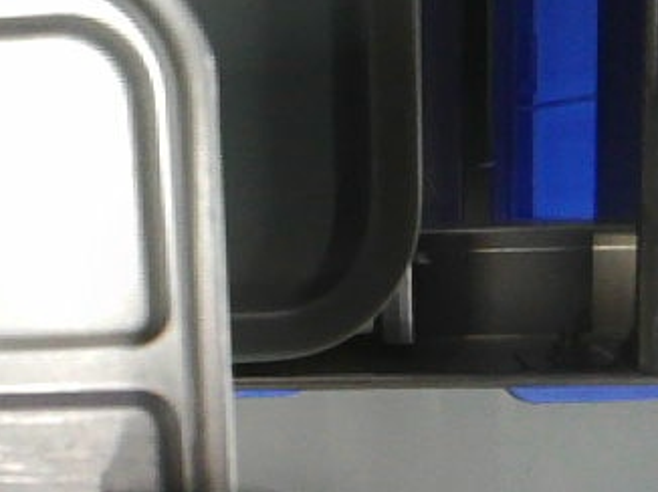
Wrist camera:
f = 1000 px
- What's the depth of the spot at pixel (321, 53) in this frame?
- Depth: 245 mm.
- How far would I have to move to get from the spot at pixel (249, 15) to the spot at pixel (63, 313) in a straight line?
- They're about 132 mm apart.
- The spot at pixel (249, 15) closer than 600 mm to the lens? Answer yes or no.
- Yes
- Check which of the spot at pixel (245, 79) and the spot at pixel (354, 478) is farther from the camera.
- the spot at pixel (354, 478)
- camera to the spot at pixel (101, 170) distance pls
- Somewhere near 126 mm.
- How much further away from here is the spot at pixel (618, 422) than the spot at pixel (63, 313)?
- 883 mm farther.
